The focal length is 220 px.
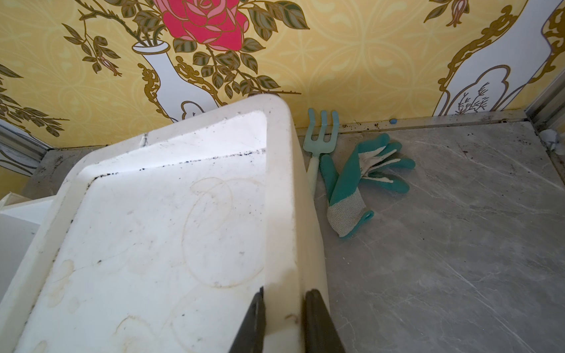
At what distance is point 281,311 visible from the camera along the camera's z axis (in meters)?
0.08

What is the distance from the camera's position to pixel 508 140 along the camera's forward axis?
0.37 m

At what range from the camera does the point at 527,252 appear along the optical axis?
11.77 inches

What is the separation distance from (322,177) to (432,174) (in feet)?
0.58

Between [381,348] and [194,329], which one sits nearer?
[194,329]

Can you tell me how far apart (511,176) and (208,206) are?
44.6 cm

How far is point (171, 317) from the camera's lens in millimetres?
131

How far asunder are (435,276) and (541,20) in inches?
13.47

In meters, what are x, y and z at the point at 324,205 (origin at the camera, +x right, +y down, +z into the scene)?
(0.071, 0.046, 0.380)

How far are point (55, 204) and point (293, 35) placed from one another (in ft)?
1.13

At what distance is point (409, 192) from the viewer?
36.3cm

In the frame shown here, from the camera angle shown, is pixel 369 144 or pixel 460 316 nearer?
pixel 460 316

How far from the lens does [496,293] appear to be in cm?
28.7

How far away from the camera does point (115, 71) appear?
0.41 m

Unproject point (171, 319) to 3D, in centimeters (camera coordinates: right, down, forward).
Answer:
(-6.5, 7.8, 13.1)

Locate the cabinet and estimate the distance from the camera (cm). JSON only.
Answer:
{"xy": [163, 250], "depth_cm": 15.7}

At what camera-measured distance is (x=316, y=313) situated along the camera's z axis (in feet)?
0.26

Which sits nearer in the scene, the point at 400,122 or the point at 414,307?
the point at 414,307
